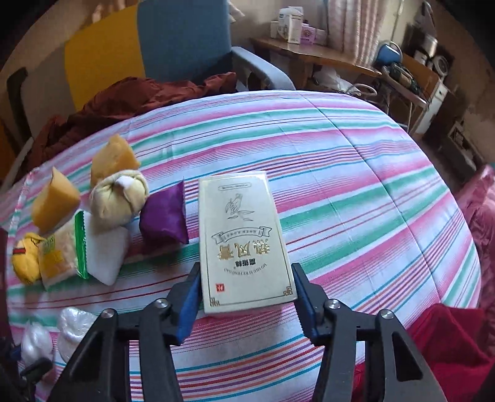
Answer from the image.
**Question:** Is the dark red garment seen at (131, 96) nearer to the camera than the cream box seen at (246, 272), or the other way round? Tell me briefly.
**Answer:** The cream box, by the look of it.

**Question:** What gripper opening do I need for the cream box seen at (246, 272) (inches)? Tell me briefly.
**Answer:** 1.9 inches

